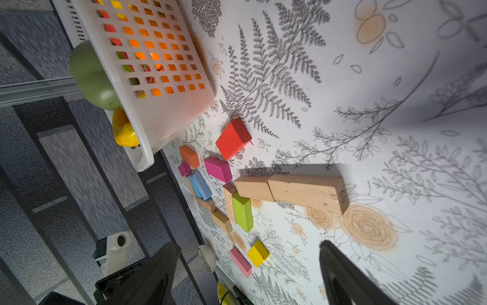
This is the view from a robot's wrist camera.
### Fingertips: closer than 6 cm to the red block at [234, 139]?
no

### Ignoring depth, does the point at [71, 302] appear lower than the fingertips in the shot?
yes

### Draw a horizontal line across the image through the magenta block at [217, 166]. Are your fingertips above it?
no

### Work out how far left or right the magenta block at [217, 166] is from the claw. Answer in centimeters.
left by 4.8 cm

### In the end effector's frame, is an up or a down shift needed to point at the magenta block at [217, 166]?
down

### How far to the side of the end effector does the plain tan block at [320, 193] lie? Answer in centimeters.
right by 6.0 cm

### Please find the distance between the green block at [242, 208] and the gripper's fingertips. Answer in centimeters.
16.9 cm

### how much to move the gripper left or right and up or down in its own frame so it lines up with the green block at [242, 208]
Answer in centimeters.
left by 0.7 cm; down by 9.8 cm

